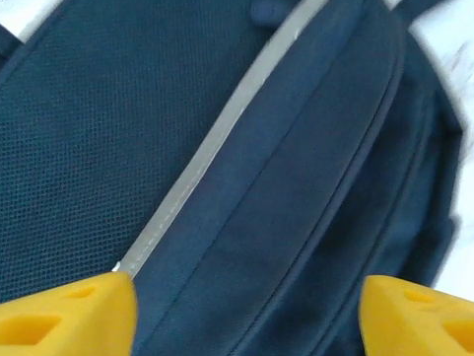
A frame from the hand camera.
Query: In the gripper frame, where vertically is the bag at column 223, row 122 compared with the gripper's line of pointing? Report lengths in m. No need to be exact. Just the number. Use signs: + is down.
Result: -0.01
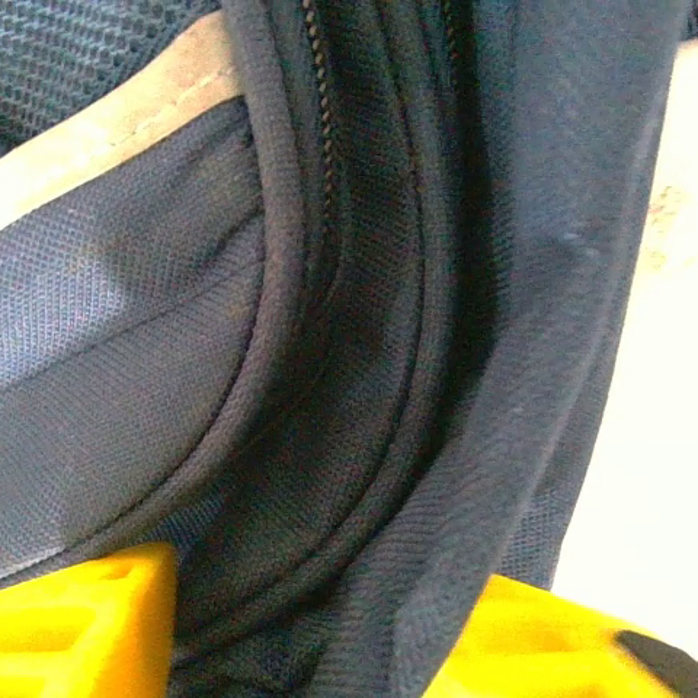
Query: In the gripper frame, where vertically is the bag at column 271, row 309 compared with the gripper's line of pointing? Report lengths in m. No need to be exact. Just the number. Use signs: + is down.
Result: -0.04
